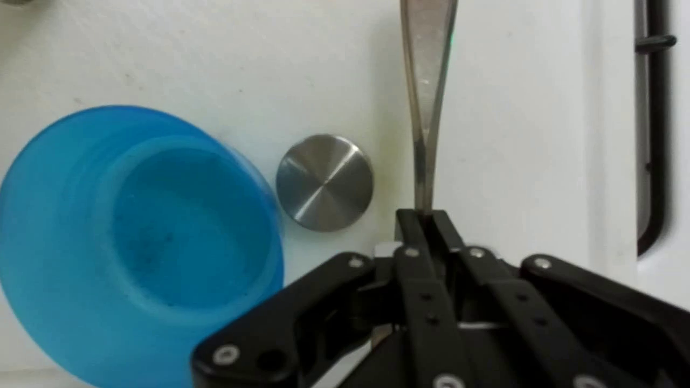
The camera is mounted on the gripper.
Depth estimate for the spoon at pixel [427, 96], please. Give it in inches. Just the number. 6.2
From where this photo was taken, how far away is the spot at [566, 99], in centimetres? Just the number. 17.7
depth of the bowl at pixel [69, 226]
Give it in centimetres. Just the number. 17.8
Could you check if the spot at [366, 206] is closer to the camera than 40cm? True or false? True
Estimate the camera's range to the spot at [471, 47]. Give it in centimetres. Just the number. 17.7
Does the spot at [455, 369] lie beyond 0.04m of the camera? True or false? True
